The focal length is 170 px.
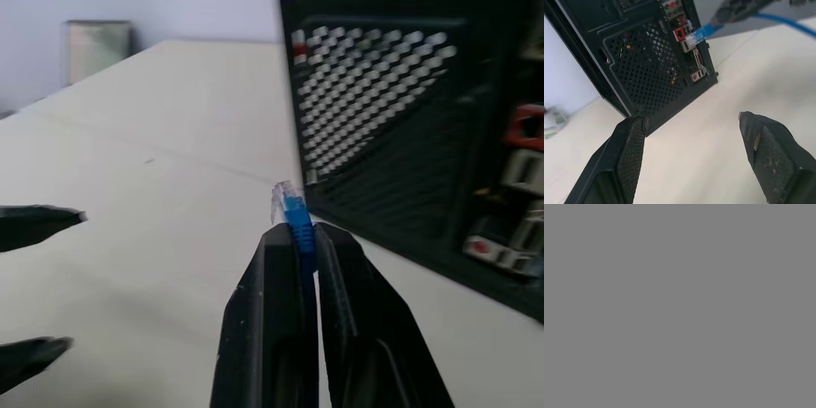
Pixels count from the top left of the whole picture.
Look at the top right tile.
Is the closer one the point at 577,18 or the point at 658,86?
the point at 577,18

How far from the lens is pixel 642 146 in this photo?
91mm

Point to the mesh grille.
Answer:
[646,71]

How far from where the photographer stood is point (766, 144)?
2.77 inches

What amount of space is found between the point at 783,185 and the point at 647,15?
264 millimetres

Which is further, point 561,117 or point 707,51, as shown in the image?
point 561,117

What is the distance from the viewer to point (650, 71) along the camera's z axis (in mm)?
269

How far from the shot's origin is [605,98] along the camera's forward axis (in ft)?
1.65

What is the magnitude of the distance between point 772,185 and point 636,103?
0.22m

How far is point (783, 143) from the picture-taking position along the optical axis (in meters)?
0.06

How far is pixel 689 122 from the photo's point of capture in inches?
10.79

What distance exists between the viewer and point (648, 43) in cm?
25.6

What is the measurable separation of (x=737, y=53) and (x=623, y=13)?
0.30 m

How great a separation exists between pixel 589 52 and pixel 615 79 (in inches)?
1.93

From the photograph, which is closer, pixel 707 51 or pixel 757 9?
pixel 757 9

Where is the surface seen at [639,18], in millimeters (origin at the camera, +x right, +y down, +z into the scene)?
(-59, -123, 245)

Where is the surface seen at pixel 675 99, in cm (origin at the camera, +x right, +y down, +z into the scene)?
(-0.8, -0.6, 30.1)

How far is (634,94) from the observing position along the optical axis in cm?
25.6
